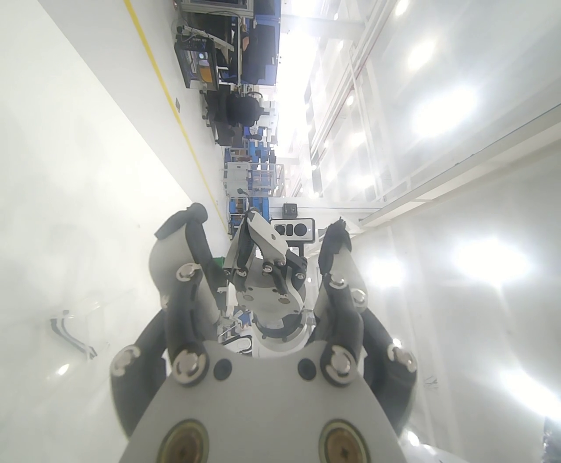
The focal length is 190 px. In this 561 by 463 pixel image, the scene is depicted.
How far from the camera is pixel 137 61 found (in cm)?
148.3

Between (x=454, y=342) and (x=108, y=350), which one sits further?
(x=454, y=342)

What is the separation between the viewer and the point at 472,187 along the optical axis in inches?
102.25

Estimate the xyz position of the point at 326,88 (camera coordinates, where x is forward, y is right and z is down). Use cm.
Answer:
(576.2, 167.3, -416.8)

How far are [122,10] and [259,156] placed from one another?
14.297 feet

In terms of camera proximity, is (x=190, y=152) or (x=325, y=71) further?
(x=325, y=71)

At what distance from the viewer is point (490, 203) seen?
7.935 ft

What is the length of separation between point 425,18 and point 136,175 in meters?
4.984

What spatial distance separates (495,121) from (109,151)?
3.422m

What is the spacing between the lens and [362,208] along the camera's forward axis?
463.8 cm

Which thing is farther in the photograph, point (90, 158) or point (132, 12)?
point (132, 12)

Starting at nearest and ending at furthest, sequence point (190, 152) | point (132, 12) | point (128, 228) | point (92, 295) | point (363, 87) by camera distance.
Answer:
point (92, 295) → point (128, 228) → point (132, 12) → point (190, 152) → point (363, 87)

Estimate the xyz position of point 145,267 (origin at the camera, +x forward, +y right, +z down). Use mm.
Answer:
(389, -247, 75)

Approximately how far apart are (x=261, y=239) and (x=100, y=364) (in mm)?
302

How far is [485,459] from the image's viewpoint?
7.653 ft

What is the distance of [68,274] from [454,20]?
4.669m

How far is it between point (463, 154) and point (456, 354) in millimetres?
2751

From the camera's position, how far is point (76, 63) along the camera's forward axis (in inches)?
10.54

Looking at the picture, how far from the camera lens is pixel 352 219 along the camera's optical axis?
467.2cm

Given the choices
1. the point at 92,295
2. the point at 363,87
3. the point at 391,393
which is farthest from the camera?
the point at 363,87

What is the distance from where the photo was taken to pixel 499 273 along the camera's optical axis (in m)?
2.180

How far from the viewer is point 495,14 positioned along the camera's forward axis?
7.266 feet

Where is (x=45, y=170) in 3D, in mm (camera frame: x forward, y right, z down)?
(219, -251, -67)
